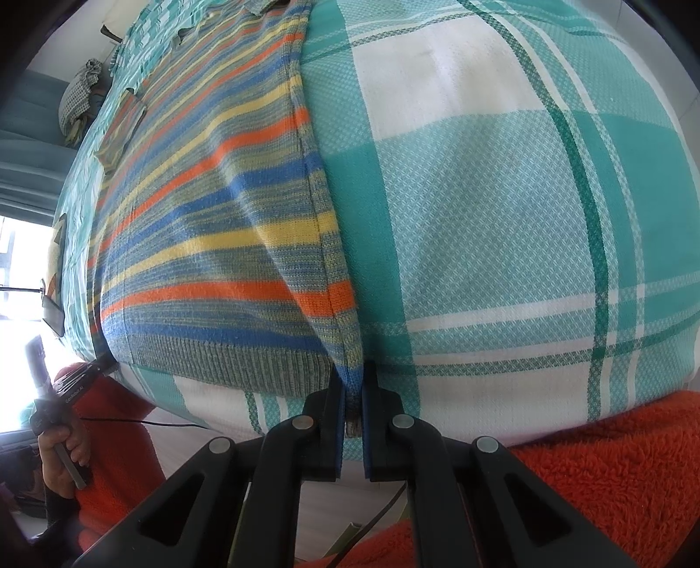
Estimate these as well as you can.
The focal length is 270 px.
Measure how much further back point (202, 302) is relative to point (394, 322).
Answer:
3.5 centimeters
Could you tell me how far apart the sweater at (197, 226) and point (176, 257) really are? Write unknown for anything that's not in the picture.
Answer:
2.8 centimeters
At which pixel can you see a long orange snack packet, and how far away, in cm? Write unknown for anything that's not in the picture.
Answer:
unknown
